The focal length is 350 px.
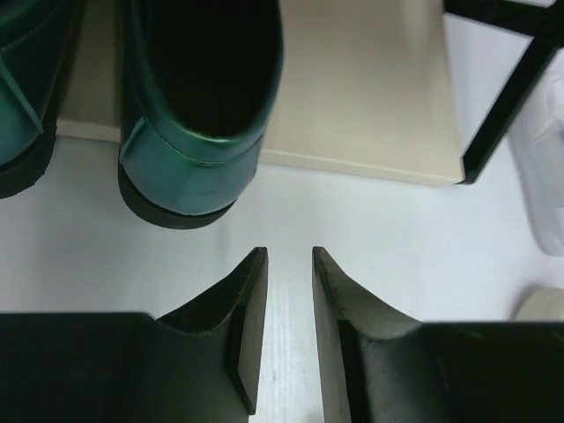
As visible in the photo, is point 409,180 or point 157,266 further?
point 409,180

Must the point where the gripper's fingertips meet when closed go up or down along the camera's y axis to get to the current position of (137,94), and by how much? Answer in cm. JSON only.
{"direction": "up", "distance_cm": 6.4}

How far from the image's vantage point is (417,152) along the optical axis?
0.33 m

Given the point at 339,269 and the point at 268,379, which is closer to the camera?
the point at 339,269

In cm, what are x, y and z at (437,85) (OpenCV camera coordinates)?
(15.9, -13.3, 35.8)

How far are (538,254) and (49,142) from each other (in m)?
0.52

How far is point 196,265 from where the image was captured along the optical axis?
248 mm

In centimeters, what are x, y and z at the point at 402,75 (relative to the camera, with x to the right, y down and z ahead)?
(11.4, -13.5, 33.8)

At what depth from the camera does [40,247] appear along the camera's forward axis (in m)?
0.21

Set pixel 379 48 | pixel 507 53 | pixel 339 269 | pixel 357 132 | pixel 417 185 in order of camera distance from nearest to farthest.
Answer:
pixel 339 269
pixel 357 132
pixel 379 48
pixel 417 185
pixel 507 53

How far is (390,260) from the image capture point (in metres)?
0.33

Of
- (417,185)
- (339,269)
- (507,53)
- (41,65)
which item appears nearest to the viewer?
(339,269)

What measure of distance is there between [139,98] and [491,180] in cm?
41.8

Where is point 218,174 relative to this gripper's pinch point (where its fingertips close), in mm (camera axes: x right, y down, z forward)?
(-31, -36, 4)

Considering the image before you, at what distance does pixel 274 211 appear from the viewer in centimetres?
28.2

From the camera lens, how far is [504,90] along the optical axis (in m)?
0.34

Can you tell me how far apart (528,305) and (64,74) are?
49.0 cm

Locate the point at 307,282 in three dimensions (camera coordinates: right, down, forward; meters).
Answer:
(0.017, 0.058, 0.284)

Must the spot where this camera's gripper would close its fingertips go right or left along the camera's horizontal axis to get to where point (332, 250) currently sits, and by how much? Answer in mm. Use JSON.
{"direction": "right", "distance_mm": 39}

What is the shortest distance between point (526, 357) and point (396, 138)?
31.1 cm

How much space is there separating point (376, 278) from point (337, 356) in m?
0.26

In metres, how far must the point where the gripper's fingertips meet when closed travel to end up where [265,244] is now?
0.13

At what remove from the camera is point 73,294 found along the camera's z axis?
213mm

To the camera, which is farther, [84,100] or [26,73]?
[84,100]

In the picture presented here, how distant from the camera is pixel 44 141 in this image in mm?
169

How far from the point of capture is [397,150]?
31.9 centimetres

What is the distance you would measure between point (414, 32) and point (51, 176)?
0.36 metres
